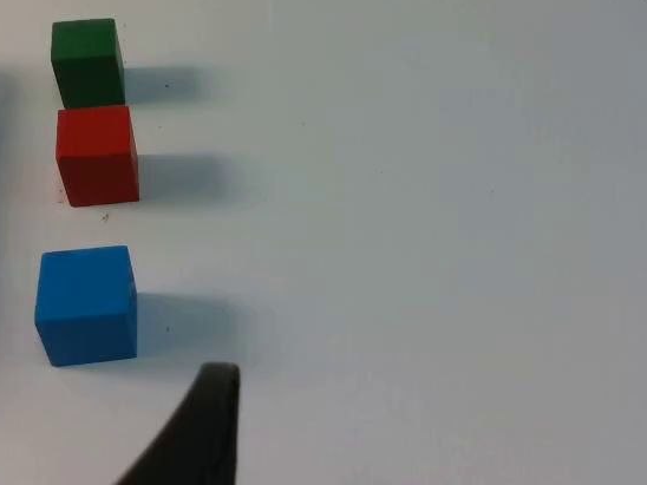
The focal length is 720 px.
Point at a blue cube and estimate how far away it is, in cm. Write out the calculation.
Pixel: (86, 306)
Opposite edges: (80, 249), (90, 363)
Span in pixels = √((90 − 80)² + (363 − 249)²) = 114 px
Physical span ≈ 6.8 cm
Depth = focal length × physical span / span in pixels = 720 × 6.8 / 114 = 42.9 cm
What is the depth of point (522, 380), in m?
0.428
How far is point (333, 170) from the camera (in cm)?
54.6
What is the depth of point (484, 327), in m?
0.453
